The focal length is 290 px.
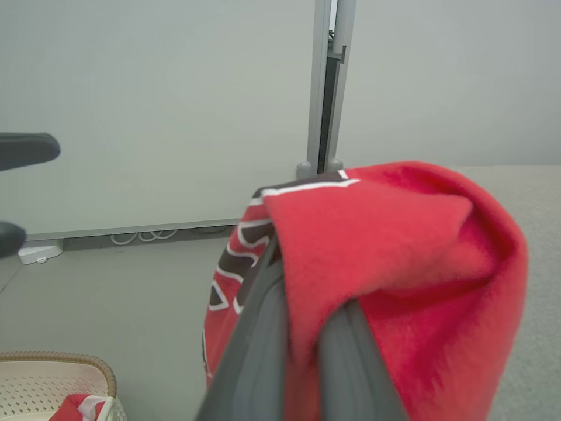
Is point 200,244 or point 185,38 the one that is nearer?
point 185,38

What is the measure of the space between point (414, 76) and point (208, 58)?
450 mm

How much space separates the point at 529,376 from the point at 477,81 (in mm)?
707

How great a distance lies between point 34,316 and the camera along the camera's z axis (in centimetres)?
64.2

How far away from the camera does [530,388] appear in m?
0.165

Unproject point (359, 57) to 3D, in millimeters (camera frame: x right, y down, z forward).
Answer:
(167, -328, 590)

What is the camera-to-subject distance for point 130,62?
55.4 centimetres

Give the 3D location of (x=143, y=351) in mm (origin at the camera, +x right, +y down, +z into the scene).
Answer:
(-268, 275, 577)

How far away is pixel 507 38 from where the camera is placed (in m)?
0.588

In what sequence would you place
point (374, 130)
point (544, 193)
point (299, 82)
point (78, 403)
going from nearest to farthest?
point (544, 193)
point (78, 403)
point (299, 82)
point (374, 130)

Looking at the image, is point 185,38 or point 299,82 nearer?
point 185,38

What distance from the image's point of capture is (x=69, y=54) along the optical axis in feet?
1.755

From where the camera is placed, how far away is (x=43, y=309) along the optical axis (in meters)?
0.659

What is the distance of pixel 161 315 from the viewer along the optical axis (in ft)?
2.107

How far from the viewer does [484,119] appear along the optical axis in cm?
70.4

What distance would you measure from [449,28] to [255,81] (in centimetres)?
43.1

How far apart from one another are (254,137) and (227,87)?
12.0cm
